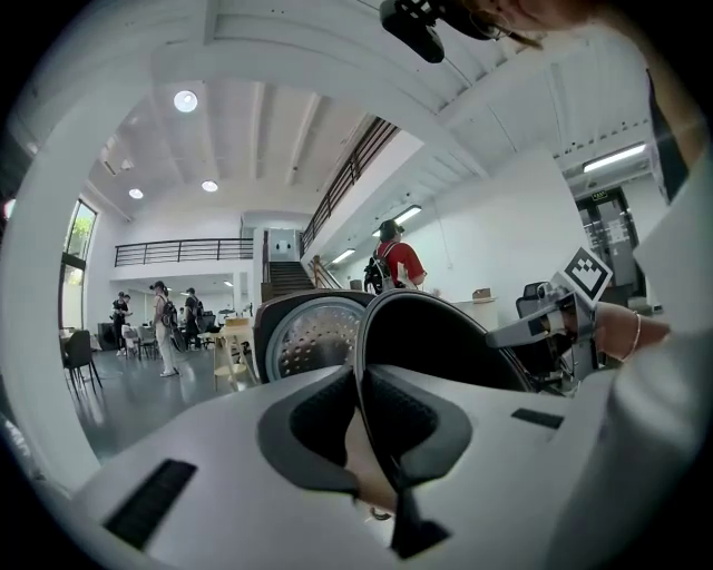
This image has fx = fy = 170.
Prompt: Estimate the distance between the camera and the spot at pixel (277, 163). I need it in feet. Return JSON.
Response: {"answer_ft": 14.4}

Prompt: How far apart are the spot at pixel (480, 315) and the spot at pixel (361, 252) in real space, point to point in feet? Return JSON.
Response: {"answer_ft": 10.8}

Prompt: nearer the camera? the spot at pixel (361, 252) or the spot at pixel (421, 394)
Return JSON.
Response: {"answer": "spot at pixel (421, 394)"}

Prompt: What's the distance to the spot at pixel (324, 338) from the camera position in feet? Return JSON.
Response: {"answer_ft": 1.0}

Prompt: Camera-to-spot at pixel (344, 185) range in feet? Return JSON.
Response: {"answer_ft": 10.0}

